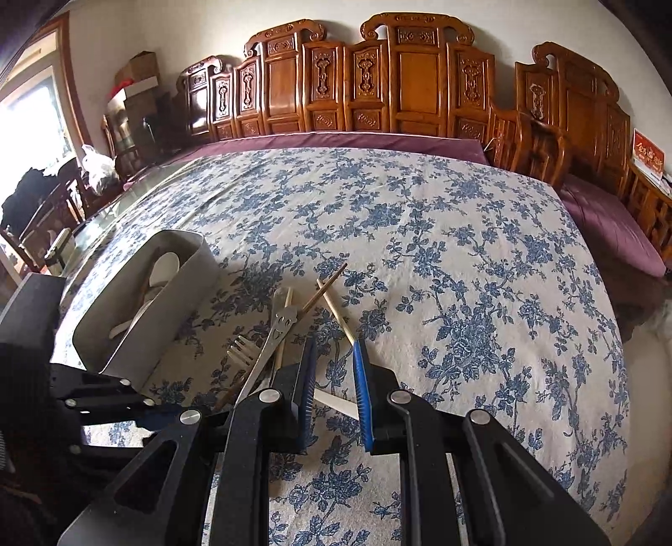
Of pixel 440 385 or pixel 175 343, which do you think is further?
pixel 175 343

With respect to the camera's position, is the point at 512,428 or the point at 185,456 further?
the point at 512,428

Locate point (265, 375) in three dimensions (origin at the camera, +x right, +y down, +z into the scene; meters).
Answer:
(-0.059, 0.078, 0.205)

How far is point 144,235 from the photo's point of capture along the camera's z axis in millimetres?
417

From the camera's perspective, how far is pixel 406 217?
1.115ft

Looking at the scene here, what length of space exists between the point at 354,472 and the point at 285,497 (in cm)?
5.4

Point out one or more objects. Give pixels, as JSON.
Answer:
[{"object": "red calendar", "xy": [648, 154]}, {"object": "bright window", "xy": [31, 121]}]

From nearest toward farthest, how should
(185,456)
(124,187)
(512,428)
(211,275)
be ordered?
(185,456) < (512,428) < (211,275) < (124,187)

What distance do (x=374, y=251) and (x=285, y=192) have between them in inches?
8.83

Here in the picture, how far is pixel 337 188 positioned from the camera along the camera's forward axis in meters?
0.419

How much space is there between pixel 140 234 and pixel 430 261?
0.539m

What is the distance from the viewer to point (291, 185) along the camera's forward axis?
17.66 inches

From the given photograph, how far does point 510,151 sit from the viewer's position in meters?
0.540

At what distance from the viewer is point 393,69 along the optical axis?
84.4 cm

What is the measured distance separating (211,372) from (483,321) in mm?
262

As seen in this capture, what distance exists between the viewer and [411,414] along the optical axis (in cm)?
6.9

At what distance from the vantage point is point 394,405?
0.242 ft

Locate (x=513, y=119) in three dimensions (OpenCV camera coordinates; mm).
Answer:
(485, -445, 468)
